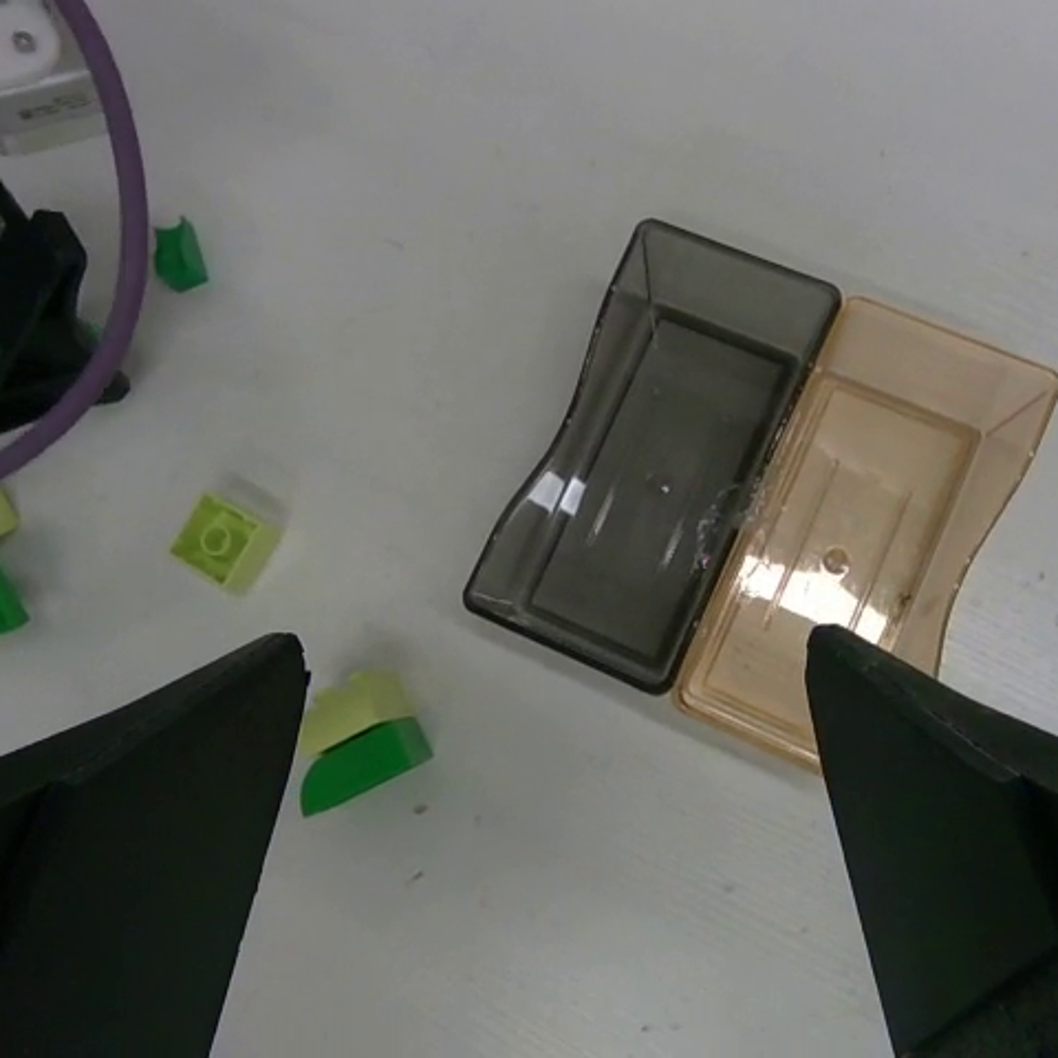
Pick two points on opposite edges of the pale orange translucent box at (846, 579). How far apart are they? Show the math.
True size ≈ 16.9 cm
Endpoints: (770, 747), (957, 336)
Size in pixels = √((957 − 770)² + (747 − 336)²) = 452 px
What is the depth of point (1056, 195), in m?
0.37
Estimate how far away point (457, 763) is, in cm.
36.3
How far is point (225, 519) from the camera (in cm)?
37.2
